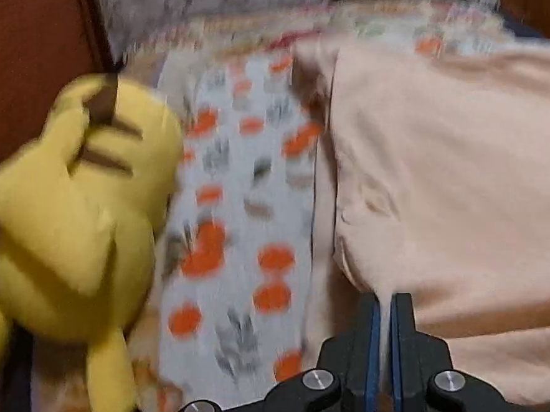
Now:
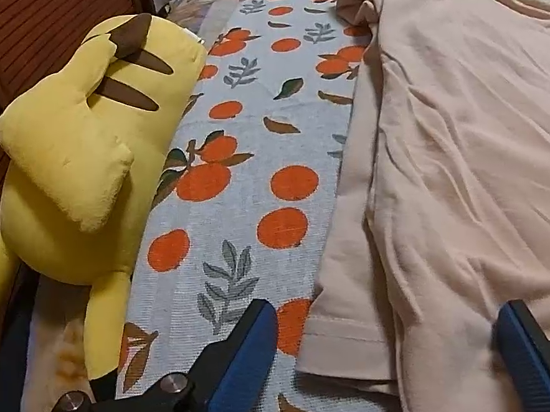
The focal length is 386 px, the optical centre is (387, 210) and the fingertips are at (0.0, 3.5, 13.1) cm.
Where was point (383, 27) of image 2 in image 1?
[333, 111]
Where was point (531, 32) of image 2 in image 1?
[462, 97]
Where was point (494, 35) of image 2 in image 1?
[430, 105]
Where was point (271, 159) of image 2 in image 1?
[255, 238]
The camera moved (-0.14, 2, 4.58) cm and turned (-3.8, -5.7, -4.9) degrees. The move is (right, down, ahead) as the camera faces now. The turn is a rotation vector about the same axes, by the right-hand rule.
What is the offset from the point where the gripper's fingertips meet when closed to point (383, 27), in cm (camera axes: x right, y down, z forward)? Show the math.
Same point in image 1: (333, 111)
Lens distortion: too large to triangulate
Estimated depth ~ 19.8 cm
Right of the camera ~ -0.2 cm
Down from the camera ~ -10.3 cm
Offset = (right, down, depth) - fingertips = (-0.2, -10.3, 19.8) - (0.0, 3.5, 13.1) = (-0.2, -13.8, 6.7) cm
Between the fingers? no
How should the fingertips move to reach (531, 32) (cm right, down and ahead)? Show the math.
Same point in image 1: (462, 97)
Lens distortion: too large to triangulate
Estimated depth ~ 23.1 cm
Right of the camera ~ 9.9 cm
Down from the camera ~ -12.2 cm
Offset = (right, down, depth) - fingertips = (9.9, -12.2, 23.1) - (0.0, 3.5, 13.1) = (9.9, -15.7, 10.0) cm
Between the fingers? no
